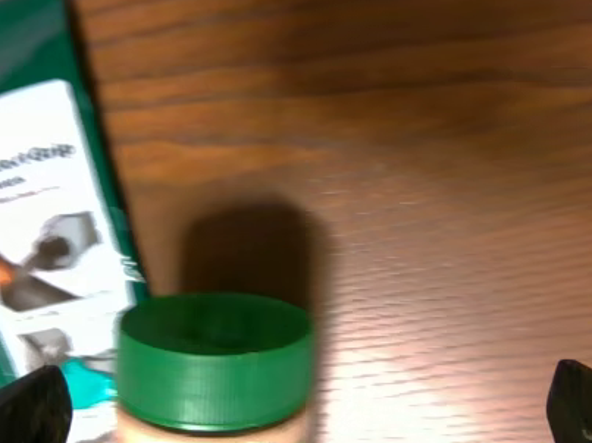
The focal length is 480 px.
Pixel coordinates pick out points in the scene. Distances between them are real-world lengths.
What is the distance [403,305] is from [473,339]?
2.9 centimetres

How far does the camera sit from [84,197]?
19.4 cm

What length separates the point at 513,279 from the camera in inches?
6.85

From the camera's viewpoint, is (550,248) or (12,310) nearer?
(550,248)

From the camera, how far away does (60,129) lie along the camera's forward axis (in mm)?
191

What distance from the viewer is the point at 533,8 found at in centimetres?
16.4

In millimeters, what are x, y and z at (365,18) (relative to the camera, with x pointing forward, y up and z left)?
(175, 74, -25)

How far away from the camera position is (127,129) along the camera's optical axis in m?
0.20

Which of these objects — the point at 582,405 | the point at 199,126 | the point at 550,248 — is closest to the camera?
the point at 582,405

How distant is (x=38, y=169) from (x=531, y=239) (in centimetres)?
19.3

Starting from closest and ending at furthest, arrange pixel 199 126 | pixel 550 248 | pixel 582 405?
1. pixel 582 405
2. pixel 550 248
3. pixel 199 126

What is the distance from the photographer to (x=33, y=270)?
198 millimetres

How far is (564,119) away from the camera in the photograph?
16.5cm

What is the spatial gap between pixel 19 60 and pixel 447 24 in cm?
16.7

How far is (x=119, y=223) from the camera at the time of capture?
7.68 inches

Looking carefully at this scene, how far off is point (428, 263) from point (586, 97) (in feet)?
0.26

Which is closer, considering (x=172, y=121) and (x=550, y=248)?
(x=550, y=248)

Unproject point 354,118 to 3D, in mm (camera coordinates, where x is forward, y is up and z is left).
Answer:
(180, 39, -22)

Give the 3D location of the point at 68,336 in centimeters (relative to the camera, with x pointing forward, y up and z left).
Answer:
(20.0, -4.9, 9.6)

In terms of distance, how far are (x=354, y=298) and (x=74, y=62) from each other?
5.73 inches

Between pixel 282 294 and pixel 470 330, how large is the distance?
0.07 meters

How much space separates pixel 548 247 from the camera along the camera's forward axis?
0.17 metres
